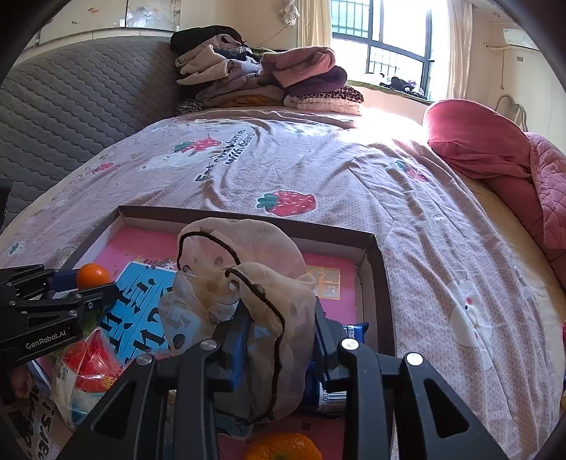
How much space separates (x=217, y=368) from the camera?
69 mm

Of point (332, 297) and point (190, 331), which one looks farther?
point (332, 297)

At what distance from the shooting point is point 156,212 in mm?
217

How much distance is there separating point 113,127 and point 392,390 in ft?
3.476

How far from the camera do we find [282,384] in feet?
0.282

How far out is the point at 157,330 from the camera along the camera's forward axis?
13.9 centimetres

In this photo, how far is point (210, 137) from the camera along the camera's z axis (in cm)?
45.1

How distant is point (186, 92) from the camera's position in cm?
90.9

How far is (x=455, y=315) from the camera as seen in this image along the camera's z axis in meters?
0.143

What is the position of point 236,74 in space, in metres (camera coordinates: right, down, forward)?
(-0.226, -0.875, 0.823)

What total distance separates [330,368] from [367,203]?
24.6cm

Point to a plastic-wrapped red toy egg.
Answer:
[88,364]

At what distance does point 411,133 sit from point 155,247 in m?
0.802

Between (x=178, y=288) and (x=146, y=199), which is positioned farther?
(x=146, y=199)

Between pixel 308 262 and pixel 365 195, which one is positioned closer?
pixel 308 262

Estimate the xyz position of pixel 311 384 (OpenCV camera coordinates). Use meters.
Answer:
(0.016, 0.070, 0.095)

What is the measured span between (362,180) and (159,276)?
30.6 cm

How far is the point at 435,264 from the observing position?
0.190 meters
